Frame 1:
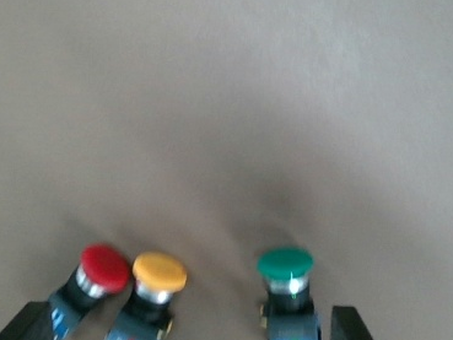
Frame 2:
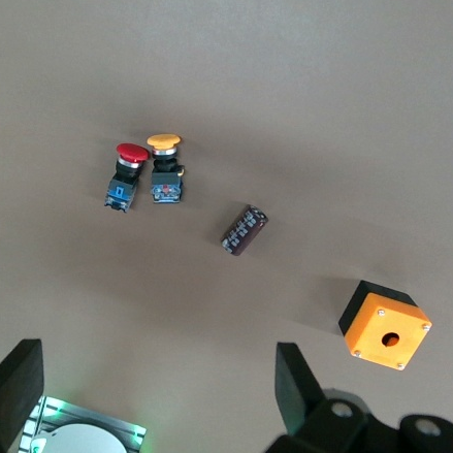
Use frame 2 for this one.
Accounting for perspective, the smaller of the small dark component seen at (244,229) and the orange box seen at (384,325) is the small dark component.
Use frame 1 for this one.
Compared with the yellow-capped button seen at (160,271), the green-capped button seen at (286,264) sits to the right in the photo.
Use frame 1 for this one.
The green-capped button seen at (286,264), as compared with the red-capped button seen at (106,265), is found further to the right in the image.
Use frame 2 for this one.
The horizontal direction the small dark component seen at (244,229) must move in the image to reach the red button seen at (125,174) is left.
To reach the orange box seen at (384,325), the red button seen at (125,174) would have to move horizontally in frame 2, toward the right.
